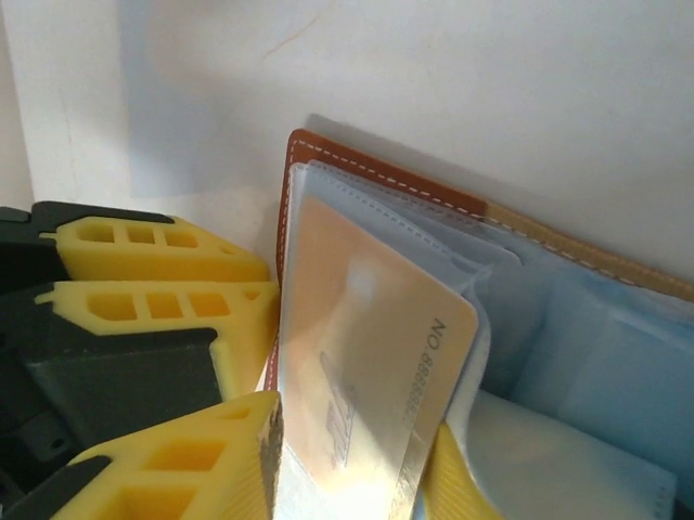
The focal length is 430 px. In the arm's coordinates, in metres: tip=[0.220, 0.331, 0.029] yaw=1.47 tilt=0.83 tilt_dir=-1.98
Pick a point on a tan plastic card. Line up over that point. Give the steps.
Tan plastic card: at (368, 325)
Going straight down, the gripper lands at: (352, 411)
Gap right in the image ≈ 0.003 m
Gap up in the image ≈ 0.021 m
Image right, in the arm's axes = (cos(yaw), sin(yaw)) = (cos(1.47), sin(1.47)) = (0.101, 0.995)
Image up, in the arm's axes = (-sin(yaw), cos(yaw)) = (-0.995, 0.101)
Move = gap right × image right + gap up × image up = 0.003 × (0.101, 0.995) + 0.021 × (-0.995, 0.101) = (-0.021, 0.005) m
New position = tip + move = (0.220, 0.331) + (-0.021, 0.005) = (0.199, 0.336) m
Length of the move = √((-0.021)² + 0.005²) = 0.022 m
Lined up before moving (within 0.02 m)? 0.022 ≥ 0.02, so no
